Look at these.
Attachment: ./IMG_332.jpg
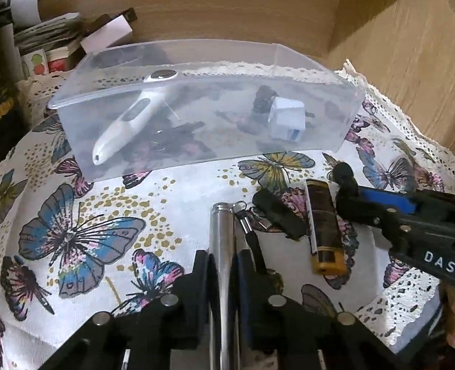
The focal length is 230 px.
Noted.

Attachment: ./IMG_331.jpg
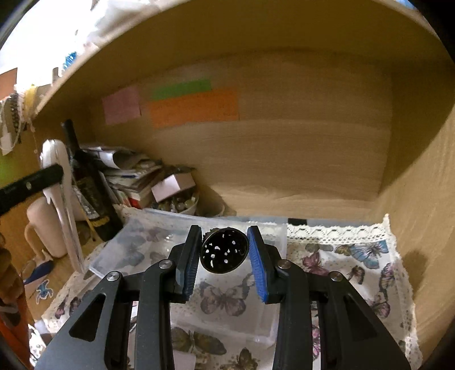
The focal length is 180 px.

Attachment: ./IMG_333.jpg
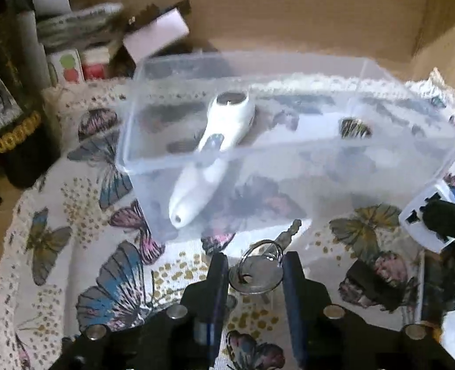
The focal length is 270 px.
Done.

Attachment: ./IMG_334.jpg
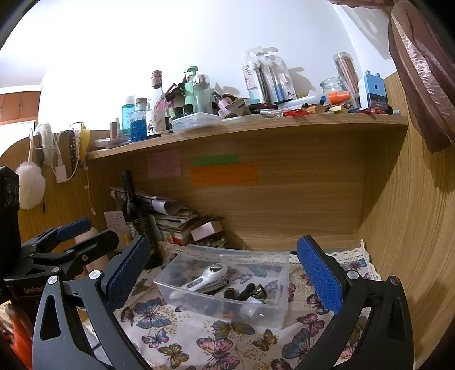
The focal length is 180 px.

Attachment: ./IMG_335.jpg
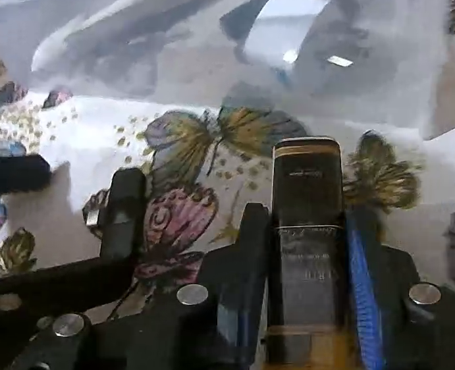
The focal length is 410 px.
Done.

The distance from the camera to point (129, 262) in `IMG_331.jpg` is 10.9 inches.
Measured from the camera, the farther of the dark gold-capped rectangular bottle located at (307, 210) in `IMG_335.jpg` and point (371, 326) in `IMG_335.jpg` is the dark gold-capped rectangular bottle located at (307, 210) in `IMG_335.jpg`.
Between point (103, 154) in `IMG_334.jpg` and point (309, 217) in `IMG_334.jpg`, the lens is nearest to point (103, 154) in `IMG_334.jpg`.
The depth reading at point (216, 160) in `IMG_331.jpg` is 14.4 inches.
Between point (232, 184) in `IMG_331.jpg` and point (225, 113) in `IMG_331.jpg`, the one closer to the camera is point (225, 113) in `IMG_331.jpg`.
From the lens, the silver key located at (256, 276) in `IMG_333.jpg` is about 4.9 inches away.
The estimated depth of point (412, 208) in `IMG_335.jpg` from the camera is 5.2 inches.
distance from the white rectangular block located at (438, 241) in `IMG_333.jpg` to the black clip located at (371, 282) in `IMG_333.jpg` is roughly 2.1 inches
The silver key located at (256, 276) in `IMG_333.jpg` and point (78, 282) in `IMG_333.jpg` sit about 4.6 inches from each other.
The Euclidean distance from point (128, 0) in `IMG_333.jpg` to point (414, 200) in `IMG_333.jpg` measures 15.0 inches.
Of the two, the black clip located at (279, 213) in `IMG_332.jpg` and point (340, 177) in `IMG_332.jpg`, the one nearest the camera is the black clip located at (279, 213) in `IMG_332.jpg`.
